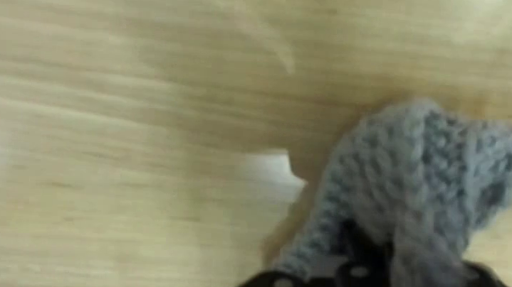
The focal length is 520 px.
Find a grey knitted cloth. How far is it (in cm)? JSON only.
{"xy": [425, 167], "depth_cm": 13.1}
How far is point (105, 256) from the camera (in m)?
0.174
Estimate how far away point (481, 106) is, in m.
0.145
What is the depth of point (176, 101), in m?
0.140
